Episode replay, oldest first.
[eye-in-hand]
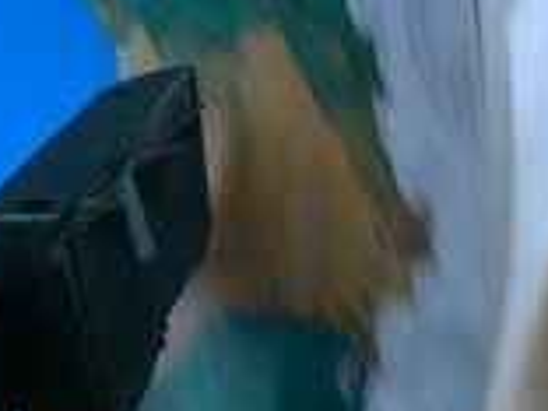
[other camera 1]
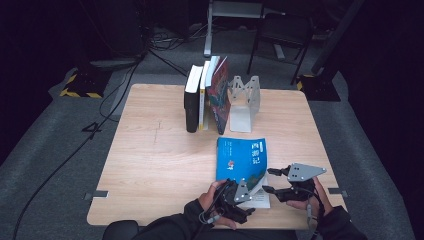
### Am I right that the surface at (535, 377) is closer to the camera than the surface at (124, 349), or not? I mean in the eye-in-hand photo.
No

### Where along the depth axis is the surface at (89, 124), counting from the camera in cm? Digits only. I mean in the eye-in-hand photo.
9.0

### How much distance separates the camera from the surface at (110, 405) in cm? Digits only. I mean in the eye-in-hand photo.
8.0

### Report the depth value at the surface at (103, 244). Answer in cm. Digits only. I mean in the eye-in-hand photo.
7.8

